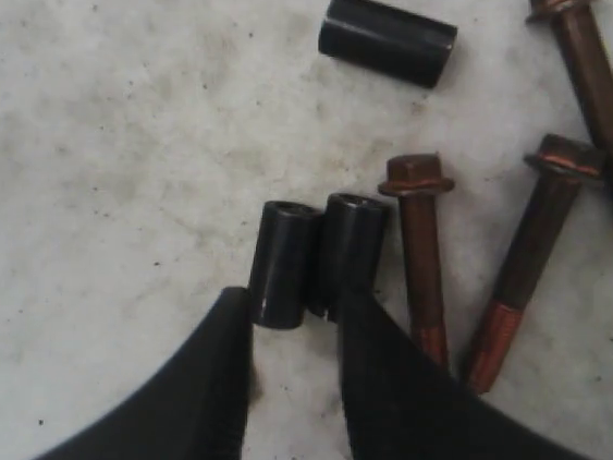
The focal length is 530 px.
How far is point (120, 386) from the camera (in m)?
0.177
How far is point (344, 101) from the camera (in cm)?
15.7
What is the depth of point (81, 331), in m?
0.178
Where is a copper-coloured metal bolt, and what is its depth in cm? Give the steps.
Position in the image: (567, 162)
Endpoints: (475, 336), (578, 141)
Span in pixels = √((578 - 475)² + (336 - 141)²) = 221 px
Physical span ≈ 5.9 cm
Depth = focal length × physical span / span in pixels = 530 × 5.9 / 221 = 14.1 cm
